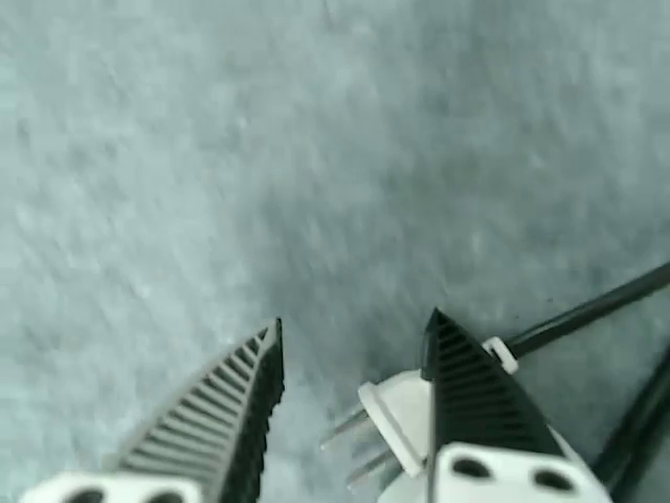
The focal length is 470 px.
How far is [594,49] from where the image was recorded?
0.118m

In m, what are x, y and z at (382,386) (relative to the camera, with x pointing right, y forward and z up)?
(0.013, 0.123, -0.035)

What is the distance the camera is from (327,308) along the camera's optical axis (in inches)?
5.04

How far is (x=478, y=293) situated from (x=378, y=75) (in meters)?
0.063

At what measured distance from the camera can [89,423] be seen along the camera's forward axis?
13.8 centimetres

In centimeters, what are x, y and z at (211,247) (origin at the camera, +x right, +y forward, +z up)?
(-3.4, 13.1, 0.1)

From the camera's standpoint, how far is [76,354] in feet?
0.453

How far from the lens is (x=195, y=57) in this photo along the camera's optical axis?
5.13 inches

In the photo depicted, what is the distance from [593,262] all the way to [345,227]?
6.3cm

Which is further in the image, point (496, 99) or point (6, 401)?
point (6, 401)

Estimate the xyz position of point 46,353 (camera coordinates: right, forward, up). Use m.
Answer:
(-0.084, 0.139, -0.030)

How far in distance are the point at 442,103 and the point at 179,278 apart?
0.281 ft

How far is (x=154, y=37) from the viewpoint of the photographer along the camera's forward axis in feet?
0.432

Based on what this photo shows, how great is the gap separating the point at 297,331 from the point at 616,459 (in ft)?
0.281

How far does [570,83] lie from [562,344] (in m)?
0.066

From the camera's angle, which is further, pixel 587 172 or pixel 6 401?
pixel 6 401

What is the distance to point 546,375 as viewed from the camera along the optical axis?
122 millimetres

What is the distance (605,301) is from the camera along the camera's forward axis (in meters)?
0.118

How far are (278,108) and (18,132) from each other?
7.8 cm

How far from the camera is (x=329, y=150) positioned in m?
0.127
